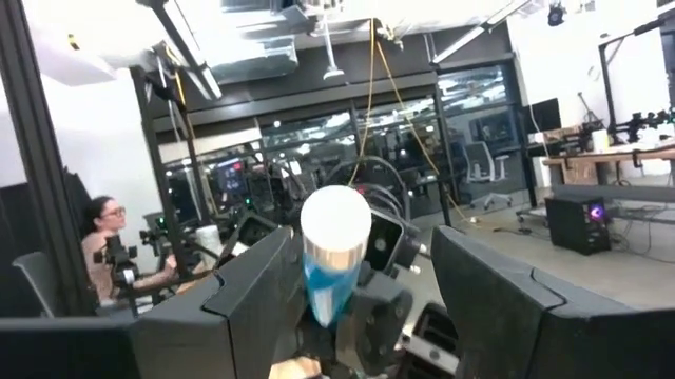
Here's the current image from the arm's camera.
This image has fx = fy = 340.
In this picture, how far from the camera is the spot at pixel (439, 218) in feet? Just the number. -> 17.2
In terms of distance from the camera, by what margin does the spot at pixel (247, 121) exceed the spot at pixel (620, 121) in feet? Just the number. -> 4.9
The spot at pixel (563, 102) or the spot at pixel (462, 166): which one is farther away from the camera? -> spot at pixel (462, 166)
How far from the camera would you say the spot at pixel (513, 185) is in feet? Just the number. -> 17.1
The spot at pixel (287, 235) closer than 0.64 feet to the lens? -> Yes
